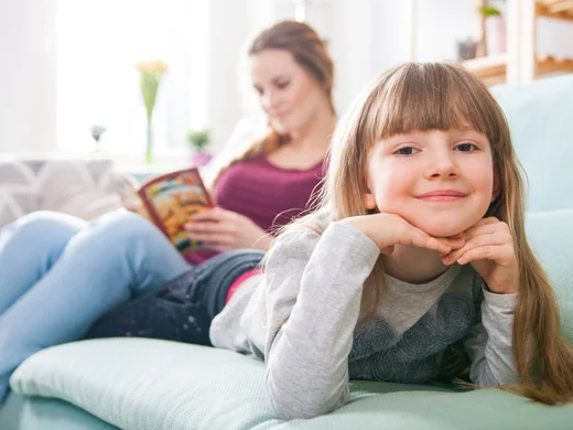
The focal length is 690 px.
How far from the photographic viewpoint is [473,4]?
2.76 meters

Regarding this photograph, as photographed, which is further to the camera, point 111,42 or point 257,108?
point 111,42

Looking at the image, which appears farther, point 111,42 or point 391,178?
point 111,42

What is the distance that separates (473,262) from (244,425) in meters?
0.34

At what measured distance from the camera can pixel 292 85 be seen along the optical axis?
182cm

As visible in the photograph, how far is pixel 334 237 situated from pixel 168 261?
73 cm

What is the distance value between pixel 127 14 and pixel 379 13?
4.08 ft

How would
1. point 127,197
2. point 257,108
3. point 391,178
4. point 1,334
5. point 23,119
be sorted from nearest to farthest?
point 391,178 → point 1,334 → point 127,197 → point 257,108 → point 23,119

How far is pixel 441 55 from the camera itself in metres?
2.95

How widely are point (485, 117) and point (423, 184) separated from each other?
13cm

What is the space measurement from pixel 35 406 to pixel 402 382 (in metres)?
0.64

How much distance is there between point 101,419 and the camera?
3.52ft

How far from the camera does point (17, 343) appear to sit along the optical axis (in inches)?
49.2

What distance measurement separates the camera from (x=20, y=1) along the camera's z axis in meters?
3.02

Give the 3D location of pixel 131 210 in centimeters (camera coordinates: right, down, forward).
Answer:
(-36, -1, 162)

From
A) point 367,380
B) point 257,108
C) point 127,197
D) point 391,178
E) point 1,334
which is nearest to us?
point 391,178

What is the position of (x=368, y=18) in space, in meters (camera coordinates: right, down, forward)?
(0.41, -0.99, 3.44)

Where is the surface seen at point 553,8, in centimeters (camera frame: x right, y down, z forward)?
(82, -63, 209)

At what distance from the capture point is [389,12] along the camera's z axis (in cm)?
332

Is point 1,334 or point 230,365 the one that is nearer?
point 230,365

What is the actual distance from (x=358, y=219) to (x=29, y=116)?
261cm

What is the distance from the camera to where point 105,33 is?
11.1ft

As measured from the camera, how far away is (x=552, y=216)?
3.43 ft
